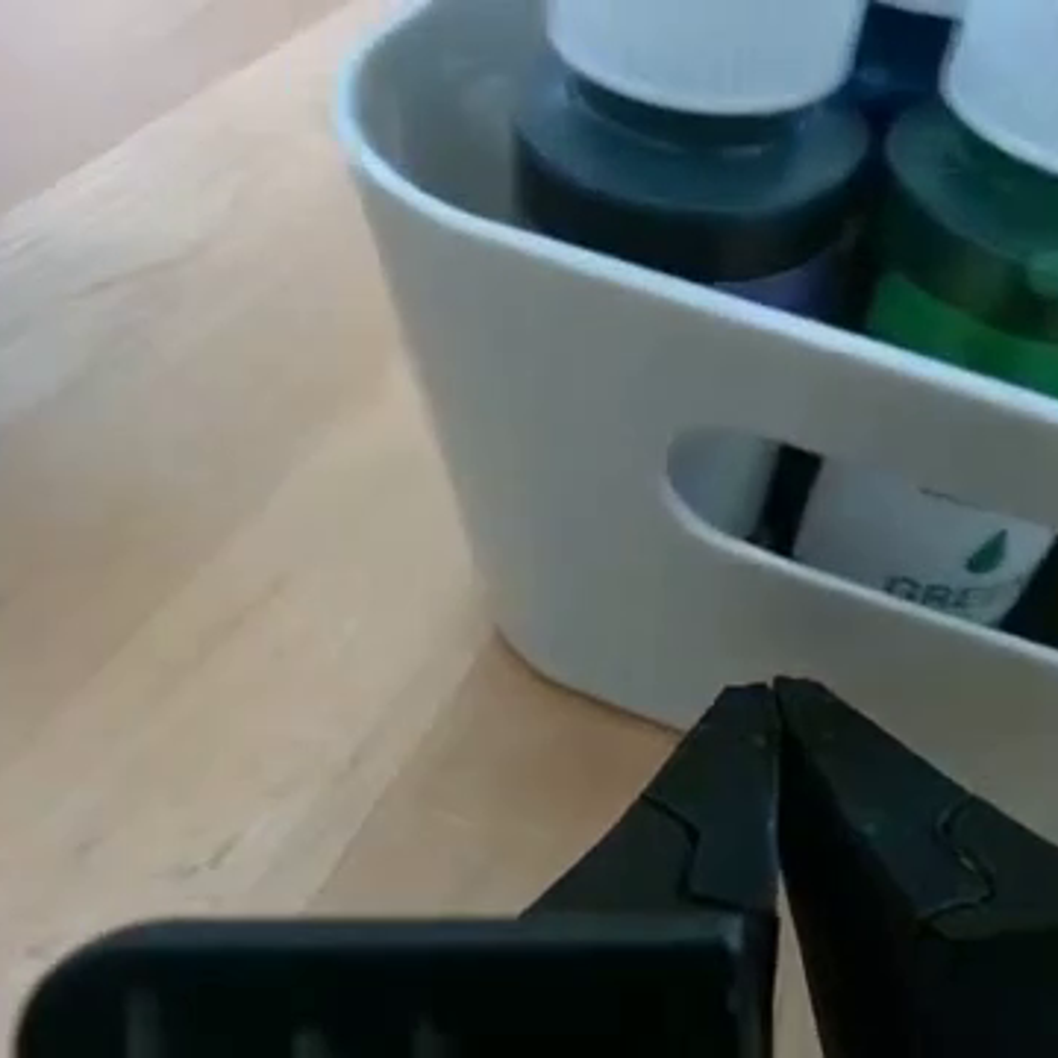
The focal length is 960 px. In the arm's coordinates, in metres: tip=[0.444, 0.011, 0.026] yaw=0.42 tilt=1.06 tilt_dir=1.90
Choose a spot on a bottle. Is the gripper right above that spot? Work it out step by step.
Bottle: at (1056, 224)
Where the gripper would land: (762, 707)
Gap right in the image ≈ 0.014 m
Gap up in the image ≈ 0.014 m
Image right, in the arm's axes = (cos(yaw), sin(yaw)) = (cos(0.42), sin(0.42)) = (0.913, 0.408)
Image up, in the arm's axes = (-sin(yaw), cos(yaw)) = (-0.408, 0.913)
Move = gap right × image right + gap up × image up = 0.014 × (0.913, 0.408) + 0.014 × (-0.408, 0.913) = (0.007, 0.018) m
Goal = tip + move = (0.444, 0.011) + (0.007, 0.018) = (0.451, 0.029) m
Length of the move = √(0.007² + 0.018²) = 0.019 m
Lined up (within 0.02 m)? 0.019 < 0.02, so yes
